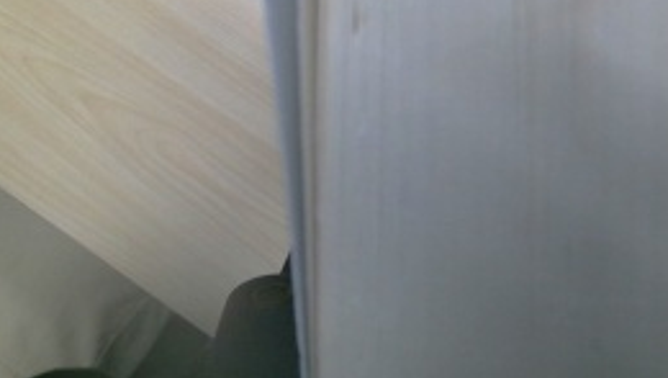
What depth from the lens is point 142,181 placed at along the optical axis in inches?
13.28

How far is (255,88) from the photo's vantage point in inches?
12.66

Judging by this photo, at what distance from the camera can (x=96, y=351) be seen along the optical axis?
437 millimetres

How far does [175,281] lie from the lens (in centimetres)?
33.5

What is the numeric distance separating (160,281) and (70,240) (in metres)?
0.13

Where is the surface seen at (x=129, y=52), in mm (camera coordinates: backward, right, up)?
(-336, -115, 78)

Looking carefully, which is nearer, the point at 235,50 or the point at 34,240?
the point at 235,50

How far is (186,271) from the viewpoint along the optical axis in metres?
0.33

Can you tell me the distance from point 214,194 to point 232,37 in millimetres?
89

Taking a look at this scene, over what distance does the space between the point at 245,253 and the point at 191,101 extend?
91mm

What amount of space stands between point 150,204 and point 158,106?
0.06 m

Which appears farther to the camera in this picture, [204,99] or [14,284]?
[14,284]

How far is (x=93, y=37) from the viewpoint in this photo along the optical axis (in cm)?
34.0

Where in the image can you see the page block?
(563, 173)

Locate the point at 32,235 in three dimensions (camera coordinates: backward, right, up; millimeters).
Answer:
(-434, -214, -33)

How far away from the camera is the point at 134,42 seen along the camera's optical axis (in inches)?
13.19

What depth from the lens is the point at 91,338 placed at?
1.428 feet

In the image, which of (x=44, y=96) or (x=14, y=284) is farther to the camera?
(x=14, y=284)
